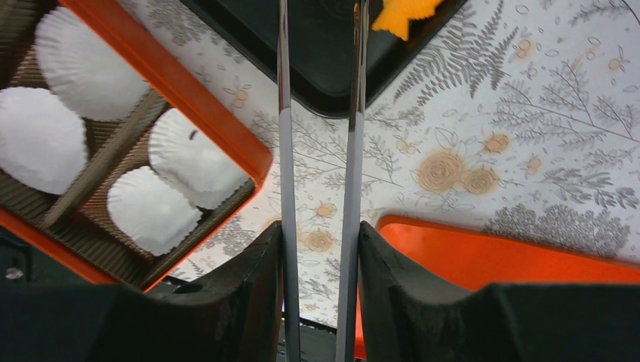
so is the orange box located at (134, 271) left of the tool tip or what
yes
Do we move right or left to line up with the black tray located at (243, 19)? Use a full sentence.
Compared with the jaws, the black tray located at (243, 19) is off to the left.
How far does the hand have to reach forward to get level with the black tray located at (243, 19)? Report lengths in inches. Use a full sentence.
In the pointing direction, the distance still to close between the jaws and the black tray located at (243, 19) is 7.3 inches.
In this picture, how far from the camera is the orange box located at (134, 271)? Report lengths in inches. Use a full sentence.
Along the camera's viewing axis, the orange box located at (134, 271) is 13.2 inches out.
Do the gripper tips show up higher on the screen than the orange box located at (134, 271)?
Yes.
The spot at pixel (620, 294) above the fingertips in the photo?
No.
